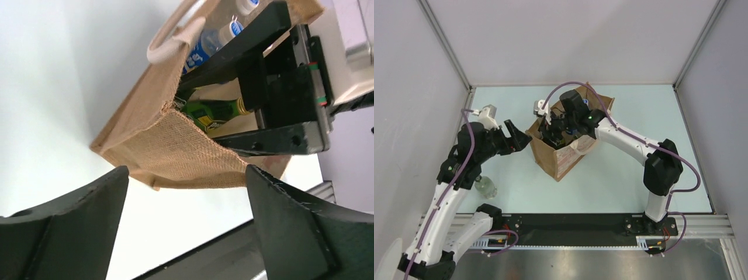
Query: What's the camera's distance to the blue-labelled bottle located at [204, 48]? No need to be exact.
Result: About 33 centimetres.
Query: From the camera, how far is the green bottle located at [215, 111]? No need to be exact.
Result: About 36 centimetres.
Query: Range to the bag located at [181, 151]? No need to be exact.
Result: About 24 centimetres.
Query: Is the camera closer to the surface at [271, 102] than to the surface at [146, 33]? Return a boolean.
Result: True
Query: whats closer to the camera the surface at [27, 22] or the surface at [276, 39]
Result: The surface at [276, 39].
